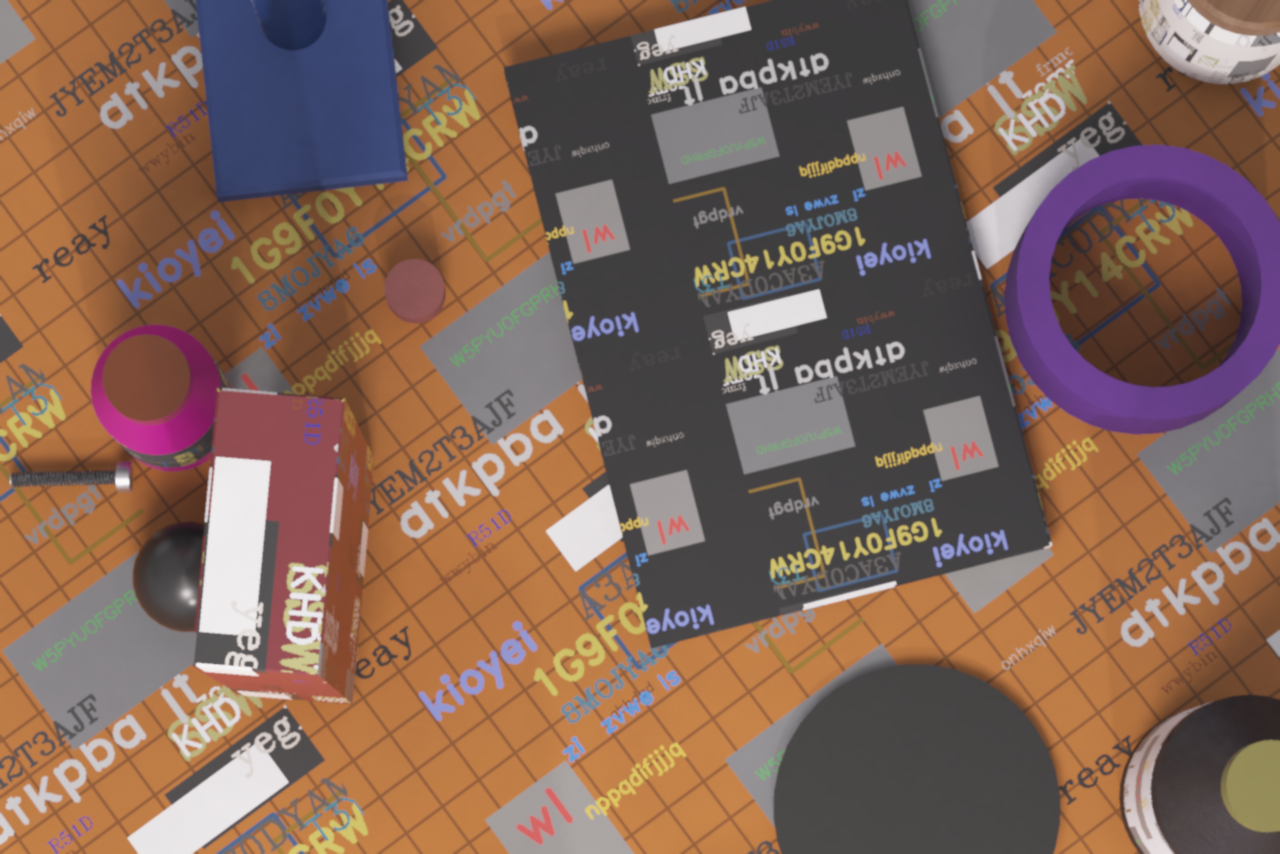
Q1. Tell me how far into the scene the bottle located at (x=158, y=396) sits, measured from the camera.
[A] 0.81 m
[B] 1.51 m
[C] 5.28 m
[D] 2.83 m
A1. [B] 1.51 m

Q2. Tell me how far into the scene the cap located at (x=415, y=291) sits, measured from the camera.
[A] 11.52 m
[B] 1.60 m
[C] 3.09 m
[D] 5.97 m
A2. [B] 1.60 m

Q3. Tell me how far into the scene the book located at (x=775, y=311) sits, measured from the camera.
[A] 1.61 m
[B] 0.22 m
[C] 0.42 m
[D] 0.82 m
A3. [A] 1.61 m

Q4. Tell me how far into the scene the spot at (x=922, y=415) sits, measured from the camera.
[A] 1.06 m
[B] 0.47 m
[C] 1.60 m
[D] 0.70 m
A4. [C] 1.60 m

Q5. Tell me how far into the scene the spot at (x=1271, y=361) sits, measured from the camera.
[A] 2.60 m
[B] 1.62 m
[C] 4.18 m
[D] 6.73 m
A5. [B] 1.62 m

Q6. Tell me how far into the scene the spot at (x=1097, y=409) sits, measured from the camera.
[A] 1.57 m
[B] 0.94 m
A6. [A] 1.57 m

